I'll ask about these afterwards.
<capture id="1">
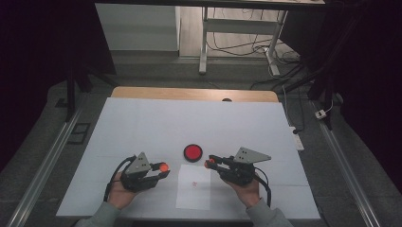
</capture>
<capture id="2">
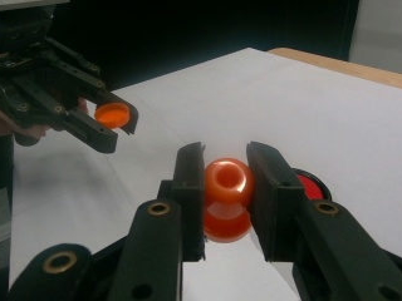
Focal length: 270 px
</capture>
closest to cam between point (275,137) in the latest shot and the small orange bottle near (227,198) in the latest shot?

the small orange bottle near (227,198) in the latest shot

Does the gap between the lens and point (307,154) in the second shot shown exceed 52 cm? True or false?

false

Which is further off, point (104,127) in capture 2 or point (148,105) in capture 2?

point (148,105) in capture 2

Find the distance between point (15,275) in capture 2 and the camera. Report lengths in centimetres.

21.6 cm

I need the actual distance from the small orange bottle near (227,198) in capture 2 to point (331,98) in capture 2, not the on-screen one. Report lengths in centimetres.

35.2 cm

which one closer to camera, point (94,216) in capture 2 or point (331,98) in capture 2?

point (94,216) in capture 2

